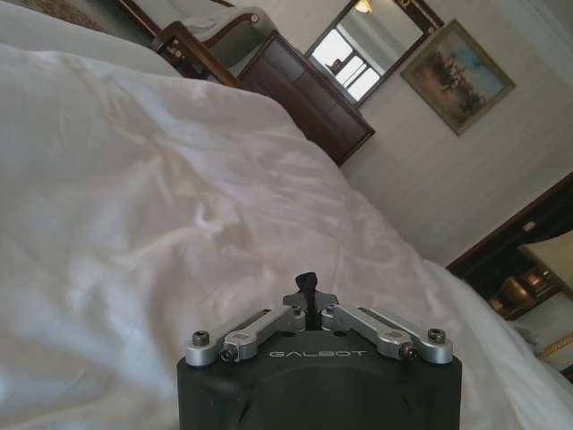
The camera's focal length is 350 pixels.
Q: How far is the spot at pixel [107, 262] from where the picture was taken?
A: 25.9 cm
Q: Ranking the spot at pixel [539, 148] and the spot at pixel [174, 405] by distance from the camera, which comes out farther?
A: the spot at pixel [539, 148]
Q: The spot at pixel [107, 262] from the spot at pixel [403, 309], distance?
A: 60.3 cm
Q: What's the depth to the spot at pixel [79, 374]?
A: 19.3 cm
Q: Tell me which of the spot at pixel [532, 179] and the spot at pixel [403, 309] sits nearer to the lens.
A: the spot at pixel [403, 309]
Q: Please tell me the depth of the spot at pixel [449, 81] as seen from the camera.
A: 305.2 cm
Q: distance from the spot at pixel [532, 179] to the spot at pixel [539, 148]?
A: 28.1 cm
Q: Measure the spot at pixel [174, 405] to the spot at pixel [449, 81], straight line.
A: 345.1 cm
